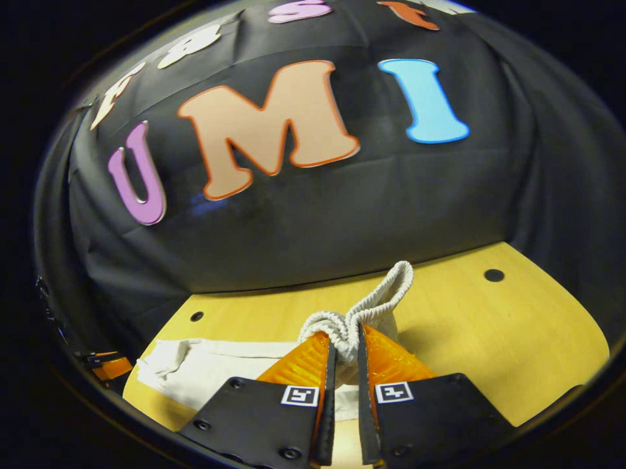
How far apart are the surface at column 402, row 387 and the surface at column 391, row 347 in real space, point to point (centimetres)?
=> 4.5 cm.
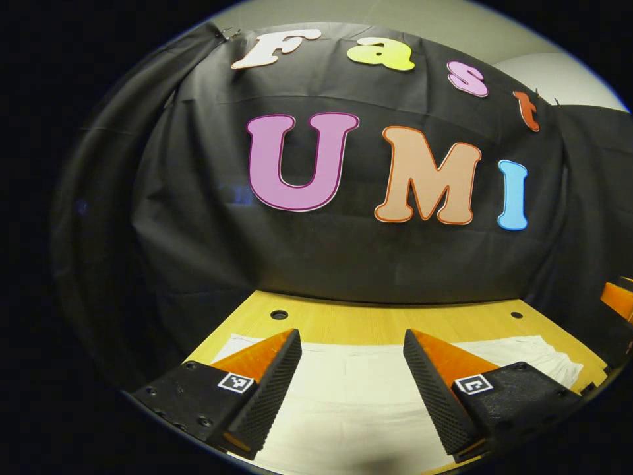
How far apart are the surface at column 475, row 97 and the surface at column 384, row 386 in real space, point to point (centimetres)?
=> 85.5 cm.
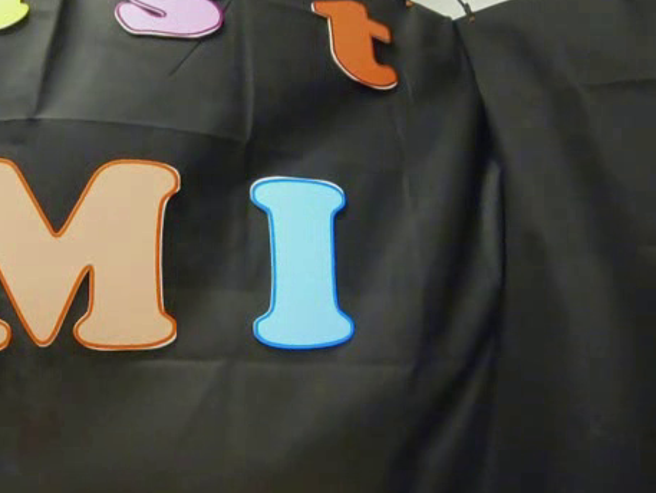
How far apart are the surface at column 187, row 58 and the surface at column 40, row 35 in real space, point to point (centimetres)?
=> 20.8 cm.
